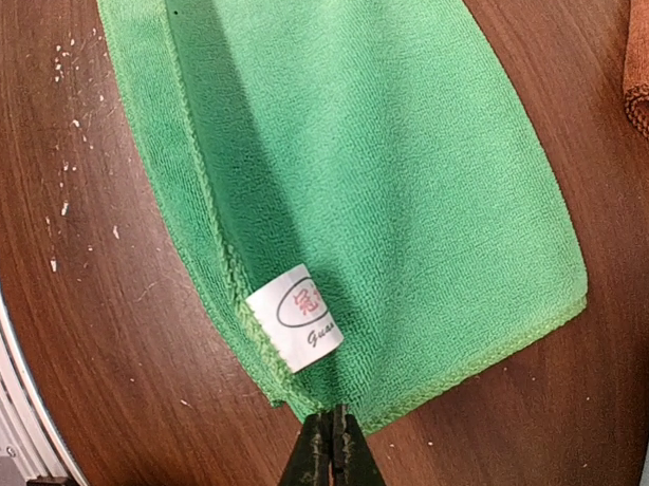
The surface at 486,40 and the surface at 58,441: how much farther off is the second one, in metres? 0.040 m.
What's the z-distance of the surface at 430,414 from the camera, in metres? 0.141 m.
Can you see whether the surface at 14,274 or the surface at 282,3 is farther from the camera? The surface at 14,274.
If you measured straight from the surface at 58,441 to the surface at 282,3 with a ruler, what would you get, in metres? 0.290 m.
